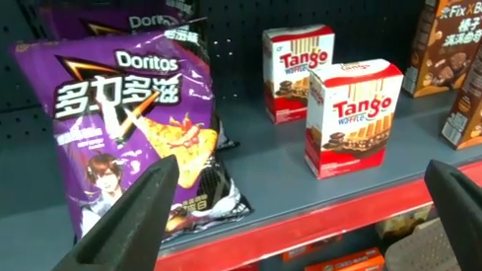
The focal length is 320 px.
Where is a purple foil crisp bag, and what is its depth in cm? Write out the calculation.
Location: (121, 85)
Edge pixels: (57, 152), (212, 107)
Span in pixels = √((212 − 57)² + (152 − 107)²) = 161 px
Actual span ≈ 16.0 cm
Distance = focal length × actual span / span in pixels = 320 × 16.0 / 161 = 31.8 cm
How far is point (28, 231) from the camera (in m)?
0.39
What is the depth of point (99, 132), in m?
0.31
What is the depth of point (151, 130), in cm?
32.2
